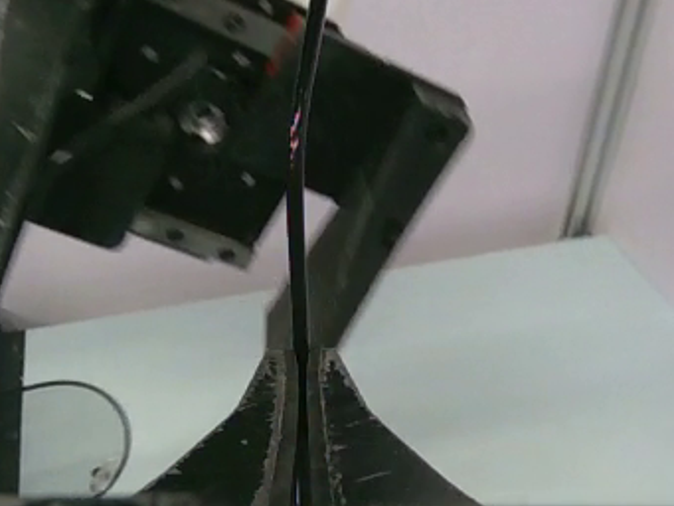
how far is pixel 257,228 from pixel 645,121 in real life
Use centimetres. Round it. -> 71 centimetres
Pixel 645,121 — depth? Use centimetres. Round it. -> 87 centimetres
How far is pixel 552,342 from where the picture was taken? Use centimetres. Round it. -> 83 centimetres
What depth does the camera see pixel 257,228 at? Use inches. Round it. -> 11 inches
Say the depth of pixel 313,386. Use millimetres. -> 118 millimetres
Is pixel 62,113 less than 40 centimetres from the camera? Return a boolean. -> true
